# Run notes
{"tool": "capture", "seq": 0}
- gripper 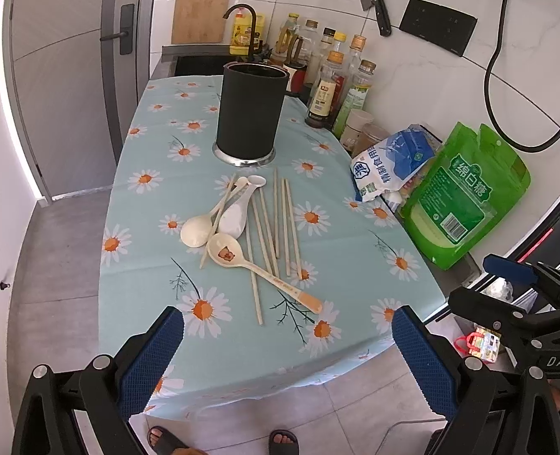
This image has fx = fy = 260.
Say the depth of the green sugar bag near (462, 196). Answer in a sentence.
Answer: The distance from the camera to the green sugar bag near (462, 196) is 32 cm.
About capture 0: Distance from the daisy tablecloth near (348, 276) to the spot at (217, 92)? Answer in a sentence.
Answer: From the spot at (217, 92) to the daisy tablecloth near (348, 276) it is 62 cm.
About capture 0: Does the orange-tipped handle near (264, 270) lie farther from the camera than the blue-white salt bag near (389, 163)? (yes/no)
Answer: no
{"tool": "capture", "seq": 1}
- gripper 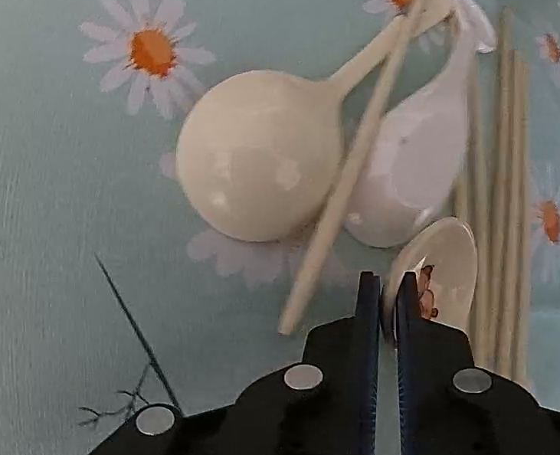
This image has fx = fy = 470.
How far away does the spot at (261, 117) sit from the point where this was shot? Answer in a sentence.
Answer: Measured from the camera, the spot at (261, 117) is 11 cm away.
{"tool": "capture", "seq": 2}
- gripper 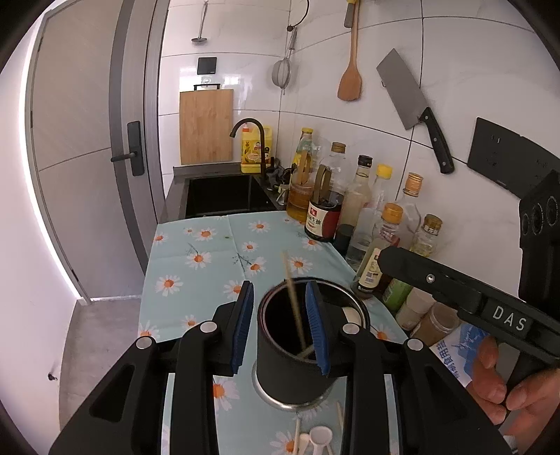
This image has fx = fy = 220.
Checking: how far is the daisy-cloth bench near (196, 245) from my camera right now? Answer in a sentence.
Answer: Seen from the camera, the daisy-cloth bench near (196, 245) lies at a depth of 52 cm.
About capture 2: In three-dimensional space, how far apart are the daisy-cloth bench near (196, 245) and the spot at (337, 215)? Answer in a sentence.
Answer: The 3D distance between the daisy-cloth bench near (196, 245) and the spot at (337, 215) comes to 36 cm.
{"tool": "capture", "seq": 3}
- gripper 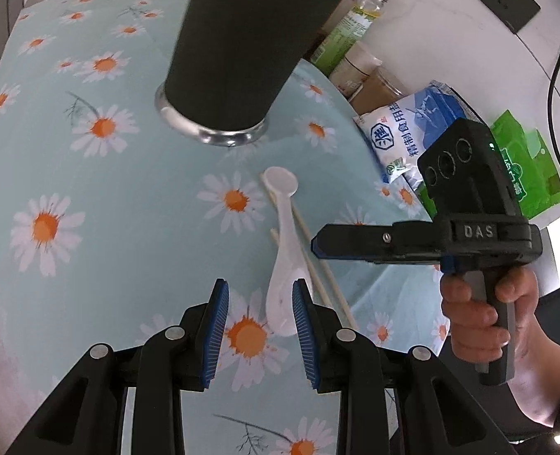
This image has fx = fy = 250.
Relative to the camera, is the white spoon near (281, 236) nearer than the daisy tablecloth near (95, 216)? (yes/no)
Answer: no
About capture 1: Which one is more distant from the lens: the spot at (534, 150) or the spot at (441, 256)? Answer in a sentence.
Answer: Of the spot at (534, 150) and the spot at (441, 256), the one sitting further away is the spot at (534, 150).
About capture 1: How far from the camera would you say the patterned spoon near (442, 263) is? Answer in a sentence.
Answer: From where the picture was taken, the patterned spoon near (442, 263) is about 13 cm away.
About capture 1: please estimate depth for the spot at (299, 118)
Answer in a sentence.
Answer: Measured from the camera, the spot at (299, 118) is 12 cm away.
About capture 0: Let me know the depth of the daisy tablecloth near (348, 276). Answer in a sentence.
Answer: Along the camera's viewing axis, the daisy tablecloth near (348, 276) is 33 cm out.
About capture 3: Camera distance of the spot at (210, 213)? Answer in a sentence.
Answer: The photo places the spot at (210, 213) at a depth of 18 cm.
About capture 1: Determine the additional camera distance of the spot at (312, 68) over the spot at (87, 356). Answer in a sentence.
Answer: Seen from the camera, the spot at (312, 68) lies further off than the spot at (87, 356) by about 5 cm.
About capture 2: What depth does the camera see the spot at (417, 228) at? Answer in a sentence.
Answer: From the lens, the spot at (417, 228) is about 33 cm away.
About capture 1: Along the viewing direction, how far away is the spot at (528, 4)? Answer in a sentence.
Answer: The camera is separated from the spot at (528, 4) by 25 cm.
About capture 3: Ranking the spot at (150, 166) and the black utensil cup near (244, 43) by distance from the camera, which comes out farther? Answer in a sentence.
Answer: Comparing the spot at (150, 166) with the black utensil cup near (244, 43), the object at greater depth is the spot at (150, 166).
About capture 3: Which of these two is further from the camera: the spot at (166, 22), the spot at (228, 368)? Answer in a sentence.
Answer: Comparing the spot at (166, 22) with the spot at (228, 368), the object at greater depth is the spot at (166, 22).
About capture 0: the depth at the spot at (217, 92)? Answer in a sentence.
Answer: The spot at (217, 92) is at a depth of 66 cm.
